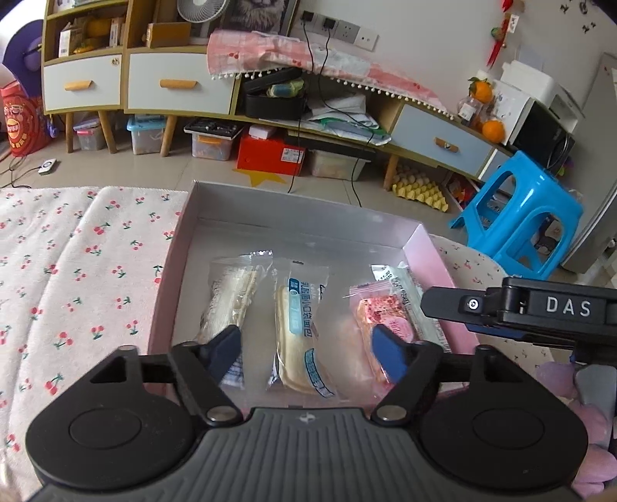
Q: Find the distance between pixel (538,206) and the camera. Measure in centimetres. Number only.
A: 66.9
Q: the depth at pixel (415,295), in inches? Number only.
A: 9.8
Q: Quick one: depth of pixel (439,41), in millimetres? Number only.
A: 845
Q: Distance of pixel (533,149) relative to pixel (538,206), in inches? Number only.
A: 19.6
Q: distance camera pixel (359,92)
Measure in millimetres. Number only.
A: 877
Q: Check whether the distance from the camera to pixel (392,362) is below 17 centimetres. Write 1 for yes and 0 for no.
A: 1
